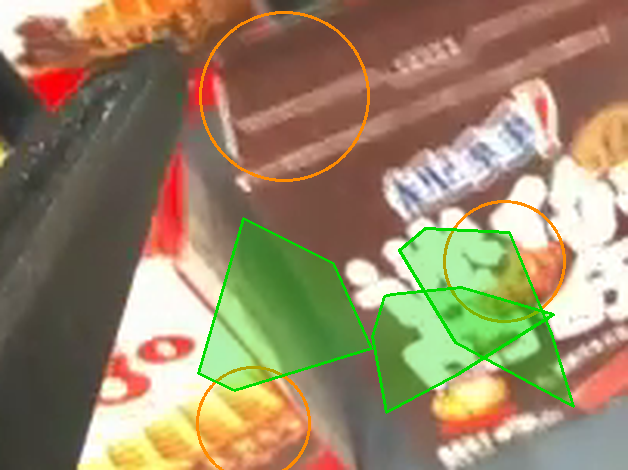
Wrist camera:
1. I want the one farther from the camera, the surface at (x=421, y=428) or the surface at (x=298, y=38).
surface at (x=421, y=428)
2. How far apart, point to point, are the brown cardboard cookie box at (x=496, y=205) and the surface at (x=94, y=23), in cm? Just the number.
23.9
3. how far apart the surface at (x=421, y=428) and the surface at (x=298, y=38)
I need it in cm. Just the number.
12.7
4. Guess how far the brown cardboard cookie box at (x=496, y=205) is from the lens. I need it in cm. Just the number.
23.1
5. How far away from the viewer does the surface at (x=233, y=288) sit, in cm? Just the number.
25.6
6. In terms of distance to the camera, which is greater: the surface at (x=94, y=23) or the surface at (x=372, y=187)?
surface at (x=94, y=23)
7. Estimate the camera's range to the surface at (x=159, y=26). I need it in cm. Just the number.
42.5
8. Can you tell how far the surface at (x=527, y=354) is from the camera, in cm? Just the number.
28.2
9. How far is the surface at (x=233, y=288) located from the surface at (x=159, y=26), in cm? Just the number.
20.0
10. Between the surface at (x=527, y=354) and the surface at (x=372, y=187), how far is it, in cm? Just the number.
9.0
